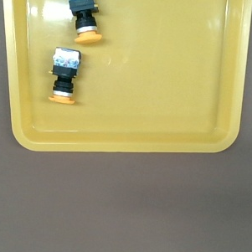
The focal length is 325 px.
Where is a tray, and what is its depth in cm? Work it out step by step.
Position in the image: (170, 55)
Opposite edges: (7, 53), (247, 53)
Span in the image = 247 - 7 = 240 px
Actual span ≈ 33.4 cm
Depth = focal length * actual span / span in the image = 325 * 33.4 / 240 = 45.2 cm
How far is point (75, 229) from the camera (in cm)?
54.7
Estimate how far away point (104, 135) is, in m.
0.500
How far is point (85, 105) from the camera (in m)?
0.496
